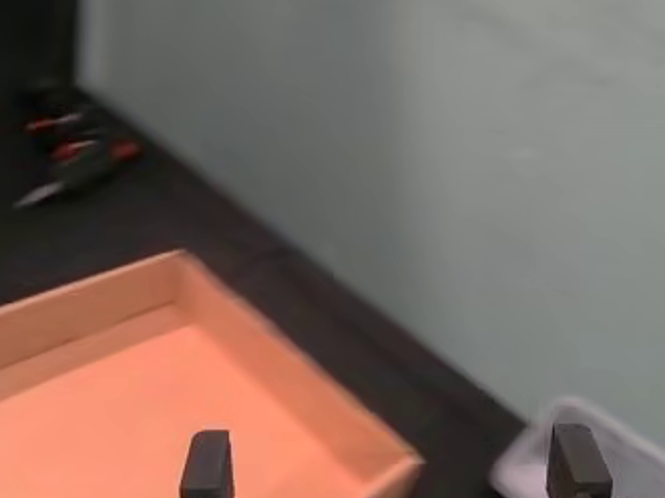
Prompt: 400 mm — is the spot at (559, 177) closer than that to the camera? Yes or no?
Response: no

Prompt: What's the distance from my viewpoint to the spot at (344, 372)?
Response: 510 mm

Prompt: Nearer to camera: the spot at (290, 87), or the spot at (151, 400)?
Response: the spot at (151, 400)

